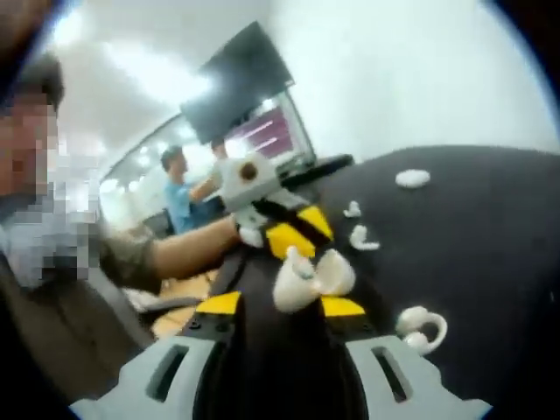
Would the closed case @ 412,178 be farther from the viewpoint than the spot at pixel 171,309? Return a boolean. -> False
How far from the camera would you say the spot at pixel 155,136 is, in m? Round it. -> 2.47
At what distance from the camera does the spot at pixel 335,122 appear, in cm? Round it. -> 126
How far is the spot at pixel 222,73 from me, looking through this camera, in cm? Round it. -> 64
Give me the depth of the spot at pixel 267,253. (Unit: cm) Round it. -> 25
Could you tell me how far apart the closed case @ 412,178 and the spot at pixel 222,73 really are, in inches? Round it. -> 33
